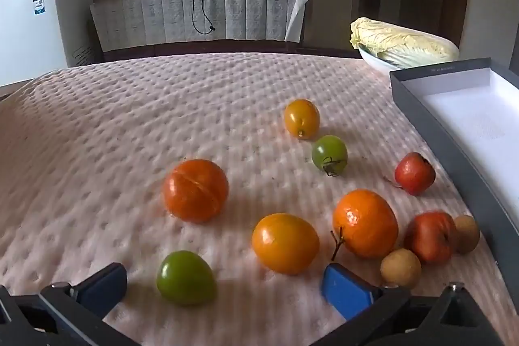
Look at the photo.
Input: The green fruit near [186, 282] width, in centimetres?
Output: About 2.8 centimeters
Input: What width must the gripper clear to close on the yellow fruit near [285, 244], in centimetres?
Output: About 3.5 centimeters
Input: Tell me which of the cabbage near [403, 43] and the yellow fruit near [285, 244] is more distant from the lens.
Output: The cabbage
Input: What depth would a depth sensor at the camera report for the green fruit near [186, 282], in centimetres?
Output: About 13.5 centimeters
